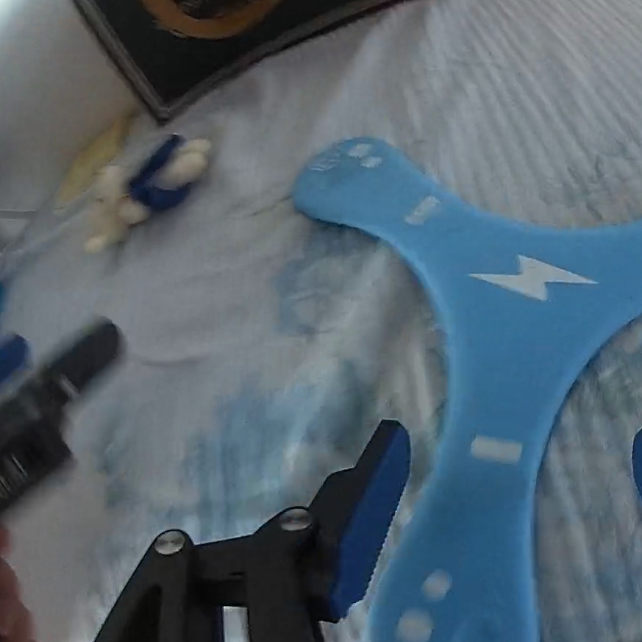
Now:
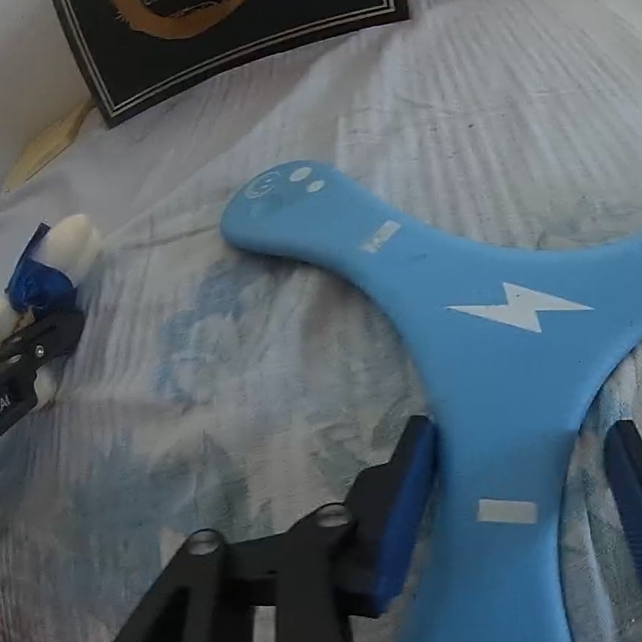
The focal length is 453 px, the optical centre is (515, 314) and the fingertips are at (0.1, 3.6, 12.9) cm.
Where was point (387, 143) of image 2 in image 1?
[452, 97]
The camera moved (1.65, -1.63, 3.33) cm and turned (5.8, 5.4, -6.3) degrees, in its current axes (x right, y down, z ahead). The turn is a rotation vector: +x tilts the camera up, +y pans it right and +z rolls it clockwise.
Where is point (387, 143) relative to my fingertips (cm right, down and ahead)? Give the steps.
In image 1: (452, 97)
Lens distortion: too large to triangulate
Depth ~ 19.4 cm
Right of the camera ~ -5.9 cm
Down from the camera ~ -8.0 cm
From the fingertips = (right, down, depth) - fingertips = (-5.9, -8.0, 19.4) - (0.1, 3.6, 12.9) = (-6.0, -11.6, 6.5) cm
Between the fingers? no
